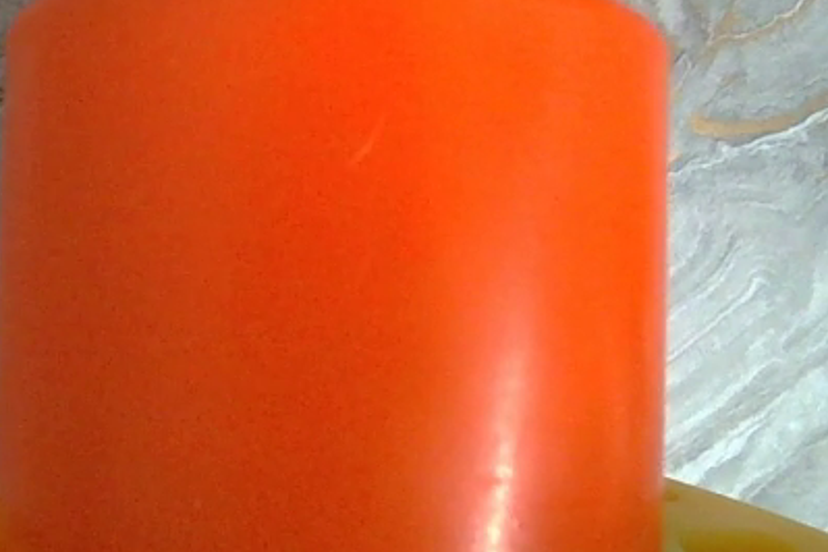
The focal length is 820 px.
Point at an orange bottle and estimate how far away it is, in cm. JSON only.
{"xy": [328, 370], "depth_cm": 5.2}
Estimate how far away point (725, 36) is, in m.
0.137
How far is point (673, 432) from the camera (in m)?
0.142
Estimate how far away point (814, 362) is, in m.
0.148
